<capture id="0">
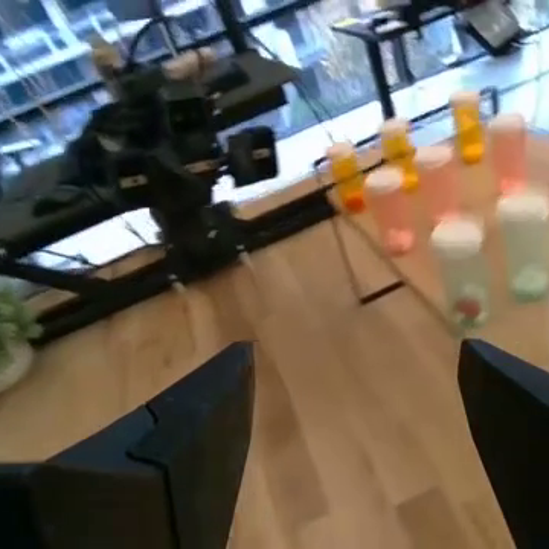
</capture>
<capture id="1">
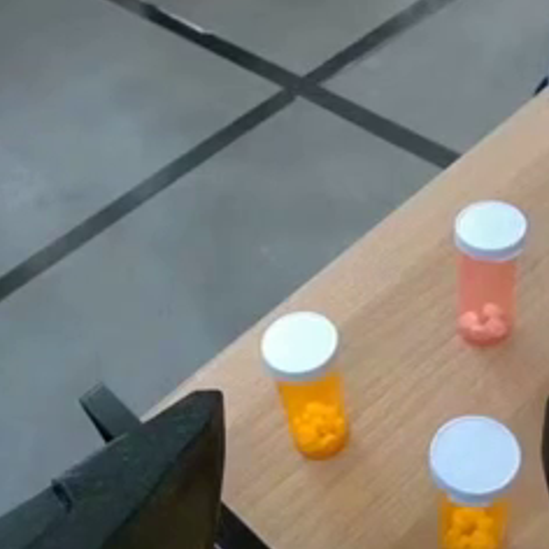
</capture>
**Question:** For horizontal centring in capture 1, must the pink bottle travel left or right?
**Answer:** left

